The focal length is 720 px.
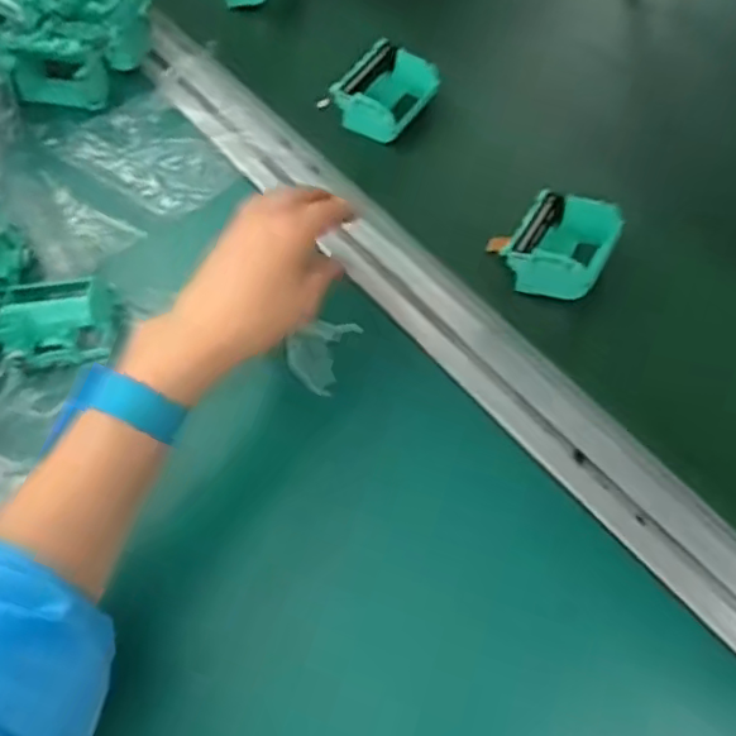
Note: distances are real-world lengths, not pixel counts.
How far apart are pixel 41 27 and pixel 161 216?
8.31 inches

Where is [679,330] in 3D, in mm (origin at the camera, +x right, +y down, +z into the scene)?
(310, -37, 713)

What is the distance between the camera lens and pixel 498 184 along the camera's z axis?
780 millimetres

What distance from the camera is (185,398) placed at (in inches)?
14.96

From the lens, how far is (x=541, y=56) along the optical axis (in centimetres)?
72.7

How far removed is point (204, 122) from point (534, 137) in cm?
35.5

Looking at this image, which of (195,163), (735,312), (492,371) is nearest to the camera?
(492,371)

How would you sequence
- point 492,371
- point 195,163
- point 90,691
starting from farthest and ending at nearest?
1. point 195,163
2. point 492,371
3. point 90,691

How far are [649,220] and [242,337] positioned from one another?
506mm

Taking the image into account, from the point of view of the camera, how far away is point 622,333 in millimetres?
743

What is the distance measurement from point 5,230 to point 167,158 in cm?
14.4

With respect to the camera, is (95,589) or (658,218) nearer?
(95,589)

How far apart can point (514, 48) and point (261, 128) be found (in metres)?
0.31

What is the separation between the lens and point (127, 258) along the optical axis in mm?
541

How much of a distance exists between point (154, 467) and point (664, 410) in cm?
53.2

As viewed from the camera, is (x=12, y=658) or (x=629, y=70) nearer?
(x=12, y=658)

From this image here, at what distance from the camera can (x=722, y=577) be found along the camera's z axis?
1.344 feet

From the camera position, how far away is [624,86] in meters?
0.71

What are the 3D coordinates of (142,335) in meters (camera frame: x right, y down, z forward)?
(-0.120, -0.017, 0.381)

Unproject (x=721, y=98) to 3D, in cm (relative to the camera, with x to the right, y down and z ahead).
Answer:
(33.0, -25.2, 66.9)

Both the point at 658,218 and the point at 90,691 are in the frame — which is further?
the point at 658,218

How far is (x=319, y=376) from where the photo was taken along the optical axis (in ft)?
1.54

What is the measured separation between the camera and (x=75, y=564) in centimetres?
34.6
